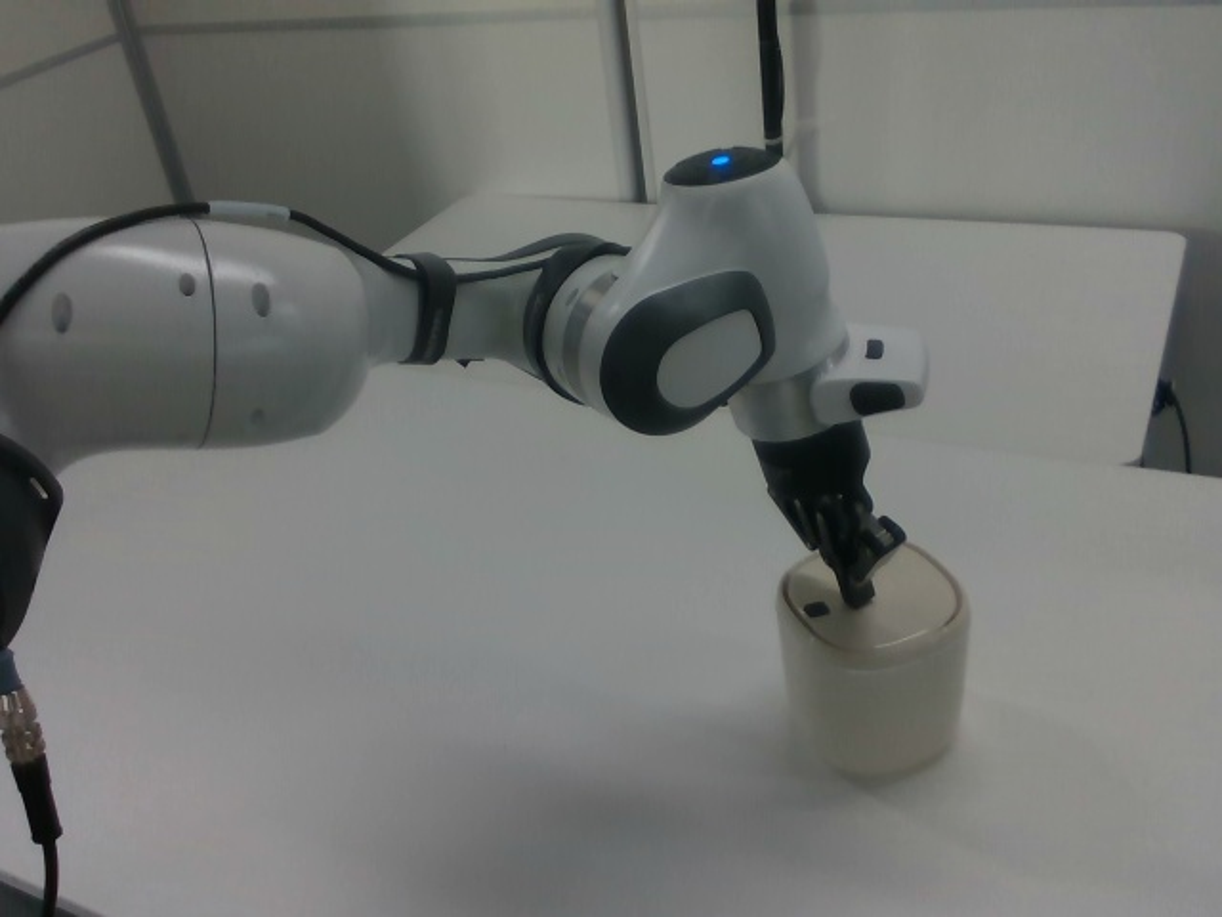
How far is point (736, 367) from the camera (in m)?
0.663
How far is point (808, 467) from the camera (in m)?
0.756
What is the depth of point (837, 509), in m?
0.784
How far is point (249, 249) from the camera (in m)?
0.530
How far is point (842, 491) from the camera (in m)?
0.769
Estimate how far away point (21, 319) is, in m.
0.483
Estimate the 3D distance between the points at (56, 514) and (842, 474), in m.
0.474
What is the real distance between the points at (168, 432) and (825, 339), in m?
0.384
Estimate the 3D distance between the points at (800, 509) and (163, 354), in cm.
46.0
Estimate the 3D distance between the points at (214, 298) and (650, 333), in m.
0.231
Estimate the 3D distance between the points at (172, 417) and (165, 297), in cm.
5.5
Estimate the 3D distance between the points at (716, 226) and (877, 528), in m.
0.247
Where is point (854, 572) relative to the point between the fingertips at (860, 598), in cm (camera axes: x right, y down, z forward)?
-1.5, -2.5, -5.2
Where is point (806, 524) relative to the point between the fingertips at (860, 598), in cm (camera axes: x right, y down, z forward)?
-4.7, -5.8, -4.0
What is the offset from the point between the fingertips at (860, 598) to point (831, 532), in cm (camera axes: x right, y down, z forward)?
-3.4, -5.4, -6.5
